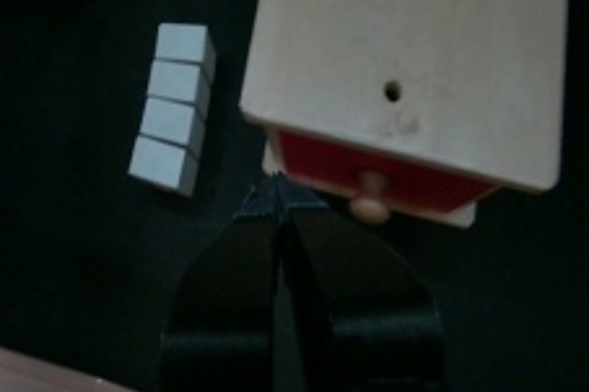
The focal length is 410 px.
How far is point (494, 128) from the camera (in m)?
0.19
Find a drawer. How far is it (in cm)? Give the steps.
Location: (416, 1)
Endpoints: (258, 5), (563, 31)
Apparent size = √((563 - 258)² + (31 - 5)²) = 306 px
Real size ≈ 14.9 cm
Distance = focal length · real size / apparent size = 410 · 14.9 / 306 = 20.0 cm
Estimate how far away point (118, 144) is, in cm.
33.2
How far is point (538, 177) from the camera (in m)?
0.18
